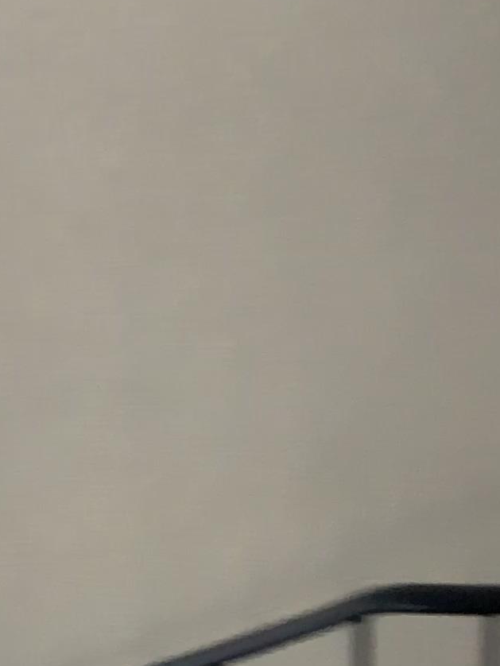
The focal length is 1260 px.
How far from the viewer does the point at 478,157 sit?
62.3 inches

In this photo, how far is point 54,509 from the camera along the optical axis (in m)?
1.93

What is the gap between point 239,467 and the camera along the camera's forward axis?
1.81 m

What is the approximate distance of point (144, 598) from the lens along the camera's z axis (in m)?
1.92

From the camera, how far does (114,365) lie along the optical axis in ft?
5.98

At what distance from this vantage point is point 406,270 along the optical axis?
1652 millimetres

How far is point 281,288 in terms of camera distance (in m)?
1.71

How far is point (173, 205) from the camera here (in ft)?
5.66

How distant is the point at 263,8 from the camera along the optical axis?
161 cm
